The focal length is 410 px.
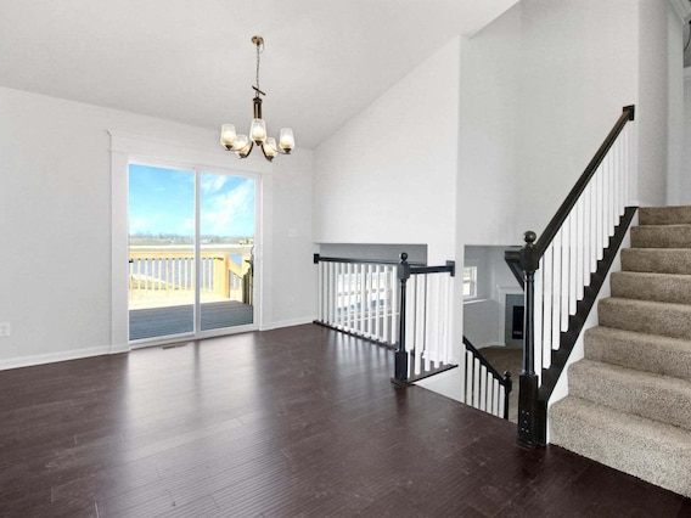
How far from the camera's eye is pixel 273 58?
3.90 meters

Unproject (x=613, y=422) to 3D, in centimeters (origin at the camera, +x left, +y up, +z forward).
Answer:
(-150, -91, 225)

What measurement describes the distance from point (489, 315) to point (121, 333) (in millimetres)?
6066

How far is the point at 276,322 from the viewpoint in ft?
18.1

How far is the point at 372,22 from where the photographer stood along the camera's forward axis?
3654 millimetres

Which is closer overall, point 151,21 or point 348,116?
point 151,21

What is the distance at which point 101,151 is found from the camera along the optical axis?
4219mm

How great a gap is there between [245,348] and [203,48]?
3.00 metres

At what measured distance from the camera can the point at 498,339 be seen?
772cm

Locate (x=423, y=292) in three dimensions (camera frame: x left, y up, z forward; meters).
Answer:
(-0.79, -0.34, 4.07)

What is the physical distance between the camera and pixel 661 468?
2.04 metres

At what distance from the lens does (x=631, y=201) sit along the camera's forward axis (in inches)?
143

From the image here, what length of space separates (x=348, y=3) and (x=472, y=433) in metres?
3.46

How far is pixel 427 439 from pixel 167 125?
417cm

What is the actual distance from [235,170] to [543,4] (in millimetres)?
4078

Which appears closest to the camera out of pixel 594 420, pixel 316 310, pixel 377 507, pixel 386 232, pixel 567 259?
pixel 377 507

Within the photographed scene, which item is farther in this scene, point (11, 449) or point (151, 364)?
point (151, 364)

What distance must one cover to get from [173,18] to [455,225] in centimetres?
301

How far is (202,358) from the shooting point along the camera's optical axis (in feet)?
13.7

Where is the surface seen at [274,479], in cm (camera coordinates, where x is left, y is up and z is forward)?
(37, -116, 215)

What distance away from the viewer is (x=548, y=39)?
15.0ft

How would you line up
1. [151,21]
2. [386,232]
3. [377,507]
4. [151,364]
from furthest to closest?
[386,232] → [151,364] → [151,21] → [377,507]

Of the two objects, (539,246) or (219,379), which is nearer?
(539,246)
